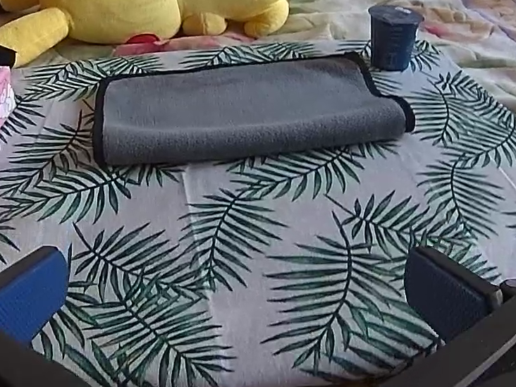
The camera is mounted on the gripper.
The dark blue cup doesn't move. Which way, right or left, does the palm-leaf cloth at column 235, row 248 need to travel in the image to reach it?

right

In camera depth, does carrying the dark blue cup to the palm-leaf cloth at column 235, row 248 take it farther from the lens or closer to the lens?

closer

To be placed on the dark blue cup, does the palm-leaf cloth at column 235, row 248 have to go down or up in the frame?

up

